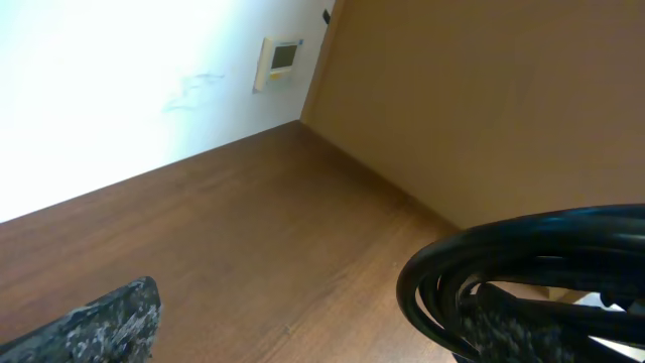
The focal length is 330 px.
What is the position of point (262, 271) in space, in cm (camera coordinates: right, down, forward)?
(-10.3, 15.3, 55.8)

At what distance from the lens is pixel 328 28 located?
2.822 ft

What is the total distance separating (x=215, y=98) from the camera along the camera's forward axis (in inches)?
26.88

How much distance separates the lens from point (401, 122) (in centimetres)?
84.3

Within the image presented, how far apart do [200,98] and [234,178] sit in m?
0.180

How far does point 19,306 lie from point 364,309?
1.584 ft

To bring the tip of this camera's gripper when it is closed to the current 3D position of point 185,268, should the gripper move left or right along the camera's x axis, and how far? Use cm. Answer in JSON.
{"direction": "left", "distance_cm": 21.6}

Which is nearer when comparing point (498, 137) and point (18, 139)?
point (18, 139)

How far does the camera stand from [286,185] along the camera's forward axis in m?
0.756

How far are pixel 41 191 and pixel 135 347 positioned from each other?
56.6cm

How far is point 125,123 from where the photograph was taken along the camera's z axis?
1.798 feet

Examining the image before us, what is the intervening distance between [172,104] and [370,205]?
1.587 ft

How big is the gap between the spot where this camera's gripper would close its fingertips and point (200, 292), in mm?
459

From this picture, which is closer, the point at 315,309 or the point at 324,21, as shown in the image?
the point at 315,309

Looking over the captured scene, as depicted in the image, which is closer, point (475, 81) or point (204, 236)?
point (204, 236)

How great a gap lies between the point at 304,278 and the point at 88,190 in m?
0.405

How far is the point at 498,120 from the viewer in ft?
2.353

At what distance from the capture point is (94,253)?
0.487 m

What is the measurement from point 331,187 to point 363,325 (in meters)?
0.349

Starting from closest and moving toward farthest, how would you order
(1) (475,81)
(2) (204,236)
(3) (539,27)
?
(2) (204,236), (3) (539,27), (1) (475,81)

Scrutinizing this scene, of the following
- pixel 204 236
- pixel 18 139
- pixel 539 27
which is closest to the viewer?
pixel 18 139

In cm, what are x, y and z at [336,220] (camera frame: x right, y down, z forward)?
(2.8, 8.3, 71.9)

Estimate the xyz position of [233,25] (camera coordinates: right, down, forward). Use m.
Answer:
(-0.169, -0.295, 0.614)

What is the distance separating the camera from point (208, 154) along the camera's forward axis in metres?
0.748

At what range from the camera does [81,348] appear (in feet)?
0.208

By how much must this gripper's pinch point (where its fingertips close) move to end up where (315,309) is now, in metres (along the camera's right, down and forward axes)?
(-0.011, 0.174, 0.441)

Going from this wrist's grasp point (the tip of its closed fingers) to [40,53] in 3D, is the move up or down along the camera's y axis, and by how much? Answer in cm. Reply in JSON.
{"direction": "up", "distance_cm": 19.3}
